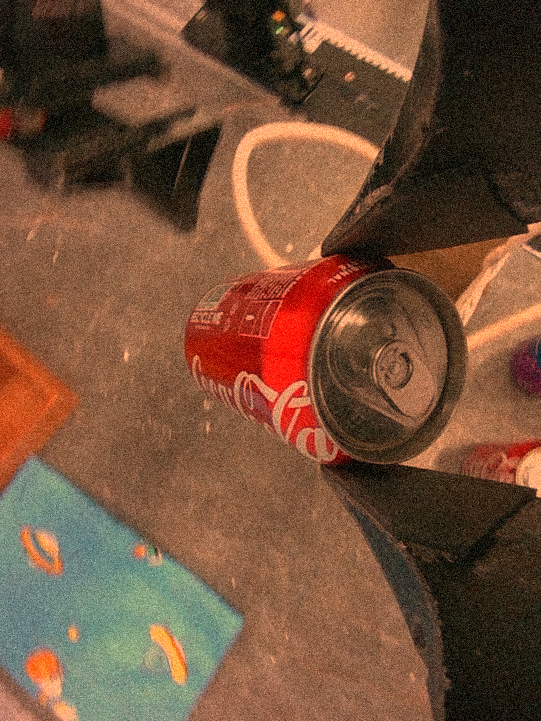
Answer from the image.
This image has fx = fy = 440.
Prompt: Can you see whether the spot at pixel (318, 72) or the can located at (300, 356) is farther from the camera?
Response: The spot at pixel (318, 72), it's more distant.

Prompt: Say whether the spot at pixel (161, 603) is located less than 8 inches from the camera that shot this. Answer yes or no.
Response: No

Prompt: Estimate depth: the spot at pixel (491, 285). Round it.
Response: 19 inches.

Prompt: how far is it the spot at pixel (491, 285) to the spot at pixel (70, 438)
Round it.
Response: Just about 20 inches.

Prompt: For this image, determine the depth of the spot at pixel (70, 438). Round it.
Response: 19 inches.

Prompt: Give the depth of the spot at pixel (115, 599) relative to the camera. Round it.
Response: Somewhere near 17 inches.

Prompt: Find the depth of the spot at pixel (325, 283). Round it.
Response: That's 5 inches.

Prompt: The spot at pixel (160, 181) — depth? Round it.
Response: Around 9 inches.

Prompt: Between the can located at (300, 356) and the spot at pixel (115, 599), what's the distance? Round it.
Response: It comes to 17 inches.

